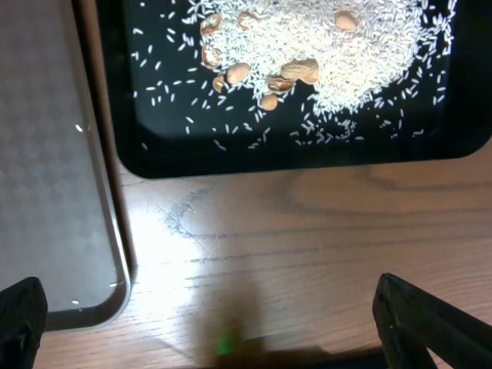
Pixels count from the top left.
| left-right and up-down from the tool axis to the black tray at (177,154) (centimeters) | 2.2 left, 2.2 down |
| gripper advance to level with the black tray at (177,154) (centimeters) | 18.9 |
